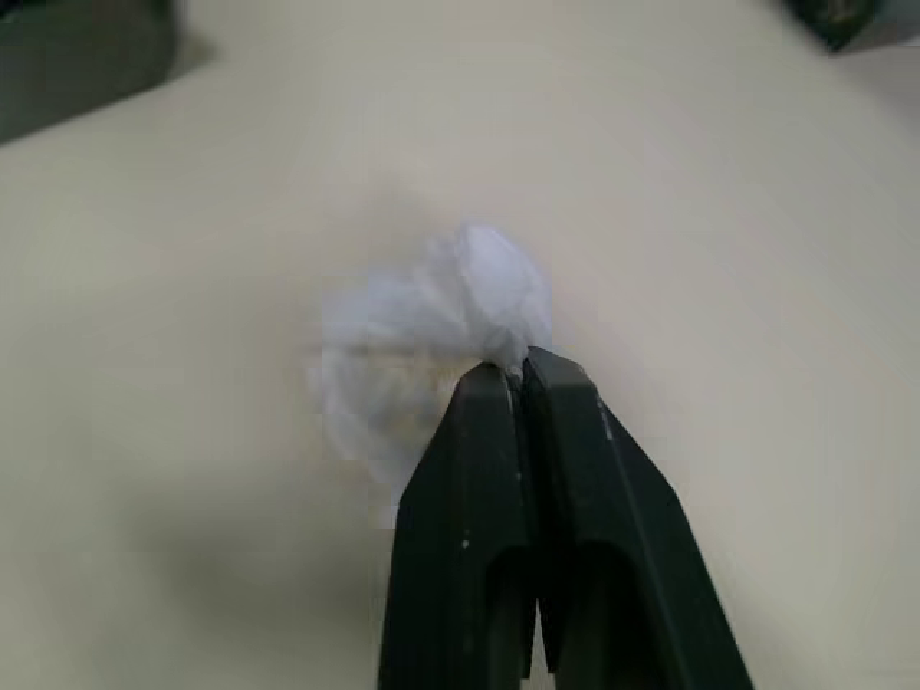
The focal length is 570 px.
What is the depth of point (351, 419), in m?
0.100
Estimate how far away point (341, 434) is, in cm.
10.2
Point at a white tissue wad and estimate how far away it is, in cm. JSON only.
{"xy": [407, 334], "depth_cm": 9.6}
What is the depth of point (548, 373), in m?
0.078
